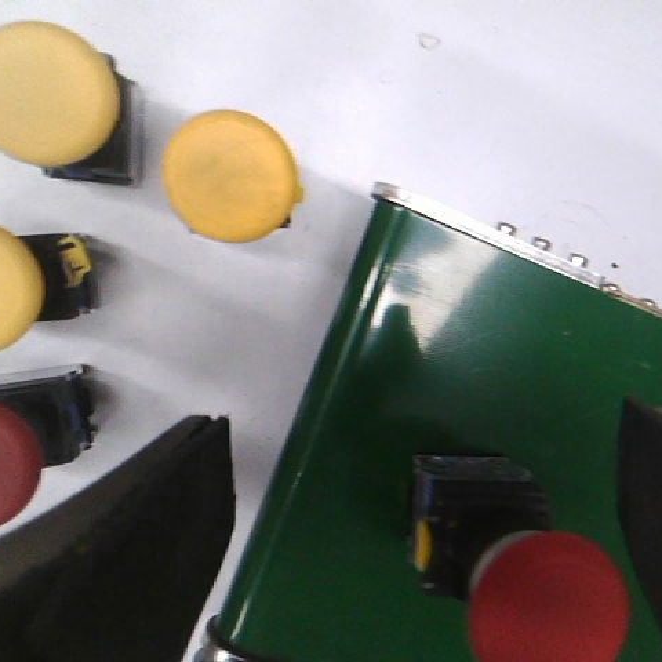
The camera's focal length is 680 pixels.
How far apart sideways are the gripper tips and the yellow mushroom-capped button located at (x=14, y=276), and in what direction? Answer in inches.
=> Left: 4.3 in.
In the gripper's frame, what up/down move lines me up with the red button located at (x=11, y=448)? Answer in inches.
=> Down: 1.3 in.
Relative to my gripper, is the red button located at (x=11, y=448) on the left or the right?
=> Left.
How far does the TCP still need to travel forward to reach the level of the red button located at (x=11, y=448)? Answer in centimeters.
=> 6.7 cm.
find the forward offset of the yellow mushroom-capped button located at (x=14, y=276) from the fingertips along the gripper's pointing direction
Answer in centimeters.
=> 8.1 cm.
